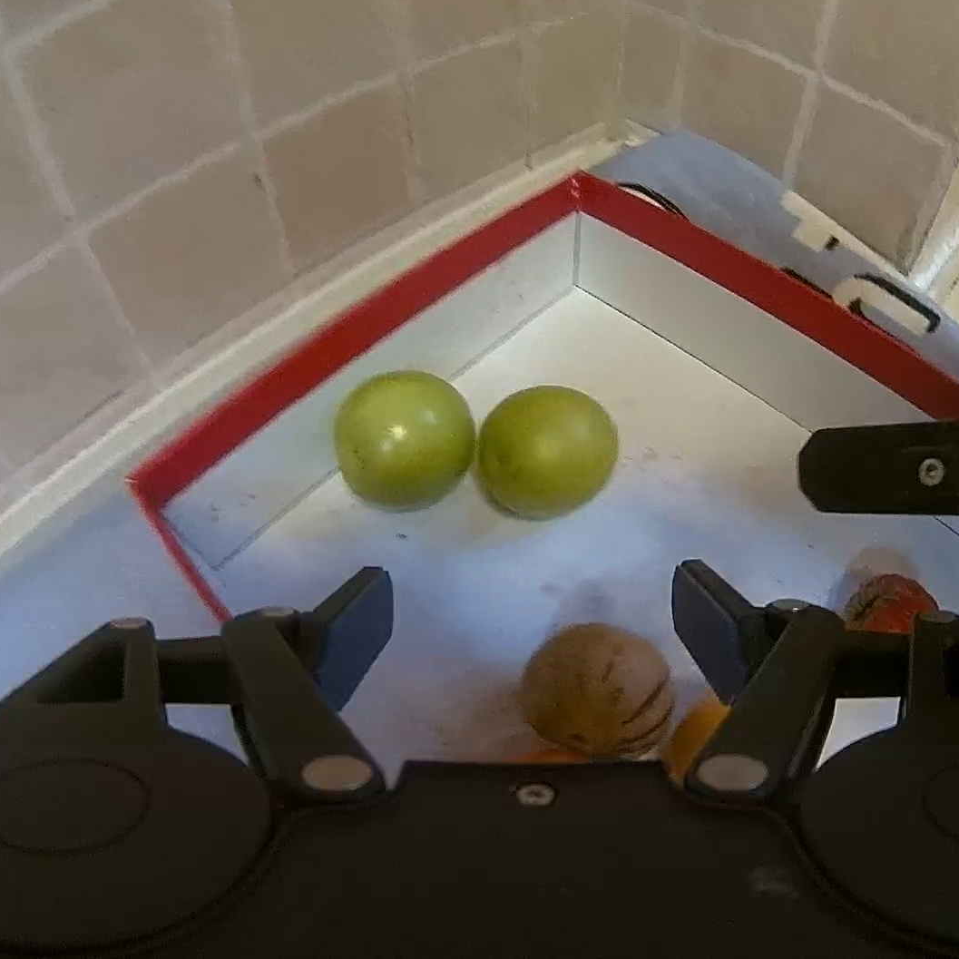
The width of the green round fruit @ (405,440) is 4.9 cm.
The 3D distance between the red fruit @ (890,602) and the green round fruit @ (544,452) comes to 12.9 cm.
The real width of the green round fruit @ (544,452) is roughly 4.9 cm.
